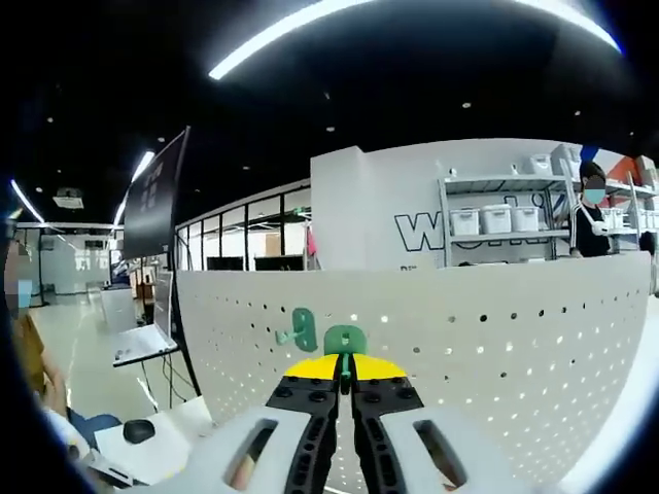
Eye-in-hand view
true distance the green hook located at 345,340 to the mounted hook located at 302,327: 0.093 m.
greater camera distance (the mounted hook located at 302,327, the green hook located at 345,340): The mounted hook.
nearest pick (point 285,69, the plate located at 494,350): The plate located at 494,350.
lens-to-point 443,374 distance: 0.142 m.
point 161,203-to-point 361,219 depth gap: 2.186 m.
point 347,167 depth from viewpoint: 2.727 m.
depth to point 383,344: 0.165 m.
distance from the plate located at 494,350 to point 361,219: 2.559 m.
